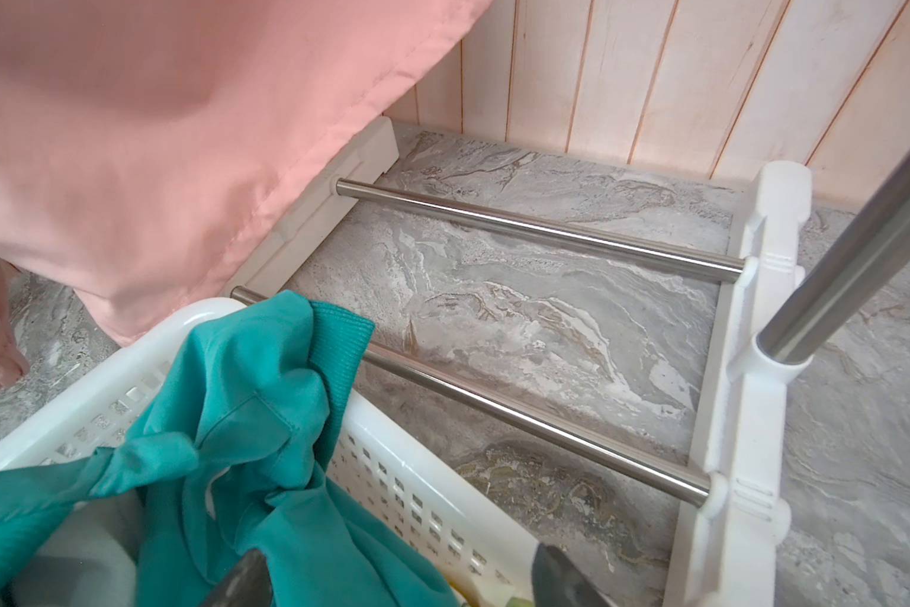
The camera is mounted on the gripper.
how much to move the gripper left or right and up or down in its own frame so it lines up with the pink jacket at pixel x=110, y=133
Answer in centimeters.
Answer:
Left by 15.4 cm, up by 8.7 cm.
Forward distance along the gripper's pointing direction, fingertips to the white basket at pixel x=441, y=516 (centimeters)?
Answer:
About 4.7 cm.
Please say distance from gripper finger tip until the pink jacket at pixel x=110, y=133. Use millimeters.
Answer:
About 242 mm.
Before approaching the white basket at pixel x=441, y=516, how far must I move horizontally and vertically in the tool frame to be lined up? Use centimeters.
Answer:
Right by 1.3 cm, down by 3.6 cm.
